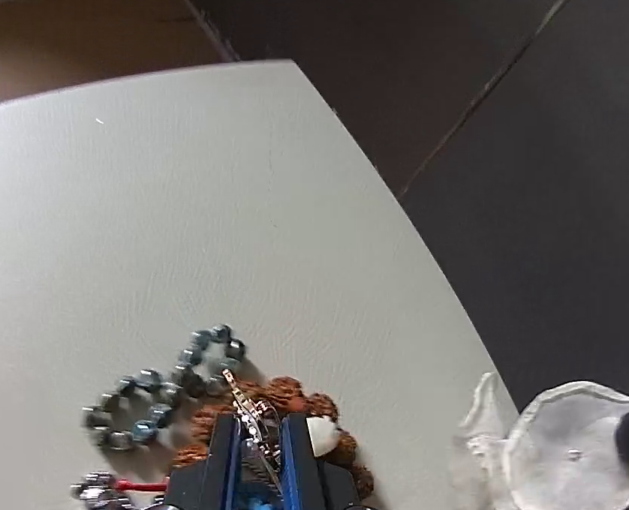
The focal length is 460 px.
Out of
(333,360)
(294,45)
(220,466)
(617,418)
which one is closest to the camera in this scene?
(220,466)

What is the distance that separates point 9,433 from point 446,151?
637mm

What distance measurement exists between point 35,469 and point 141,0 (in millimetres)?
1255

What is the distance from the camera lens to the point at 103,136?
0.777 feet

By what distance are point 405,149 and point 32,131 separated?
0.587 meters

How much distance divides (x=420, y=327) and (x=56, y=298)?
18.6cm

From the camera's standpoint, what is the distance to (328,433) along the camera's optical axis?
171 millimetres

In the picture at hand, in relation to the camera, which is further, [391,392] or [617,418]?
[391,392]

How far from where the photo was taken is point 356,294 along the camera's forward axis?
0.244m

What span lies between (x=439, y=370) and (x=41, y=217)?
8.69 inches

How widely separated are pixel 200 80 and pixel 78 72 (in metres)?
0.741

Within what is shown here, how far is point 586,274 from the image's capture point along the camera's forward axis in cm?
51.3

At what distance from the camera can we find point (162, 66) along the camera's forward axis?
0.934 metres

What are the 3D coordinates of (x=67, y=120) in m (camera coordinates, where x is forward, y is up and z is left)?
(0.233, 0.082, 0.139)

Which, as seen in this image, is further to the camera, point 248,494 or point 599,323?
point 599,323

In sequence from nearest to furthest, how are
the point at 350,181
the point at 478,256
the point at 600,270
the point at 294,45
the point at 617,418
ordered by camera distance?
the point at 617,418 → the point at 350,181 → the point at 600,270 → the point at 478,256 → the point at 294,45

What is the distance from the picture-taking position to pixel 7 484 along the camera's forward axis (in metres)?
0.134

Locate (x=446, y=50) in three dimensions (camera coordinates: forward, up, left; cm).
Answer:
(59.9, 29.4, -19.4)

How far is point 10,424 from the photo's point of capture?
0.481ft

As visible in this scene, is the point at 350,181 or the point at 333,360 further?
the point at 350,181

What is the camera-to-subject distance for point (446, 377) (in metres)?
0.238

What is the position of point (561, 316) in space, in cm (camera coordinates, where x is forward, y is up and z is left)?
(55.2, -7.1, -33.2)

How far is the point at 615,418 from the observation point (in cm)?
12.5
